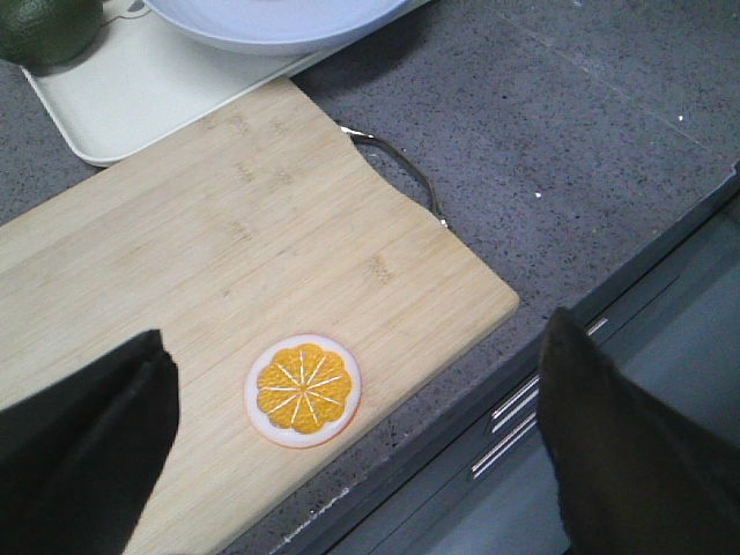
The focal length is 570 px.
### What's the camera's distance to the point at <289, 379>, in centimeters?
28.5 centimeters

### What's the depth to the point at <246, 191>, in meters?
0.357 meters

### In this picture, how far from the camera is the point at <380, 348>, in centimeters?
29.5 centimeters

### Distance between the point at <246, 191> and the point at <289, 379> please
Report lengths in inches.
5.1 inches

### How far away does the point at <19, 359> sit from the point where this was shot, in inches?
12.1 inches

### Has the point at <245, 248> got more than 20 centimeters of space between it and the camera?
yes

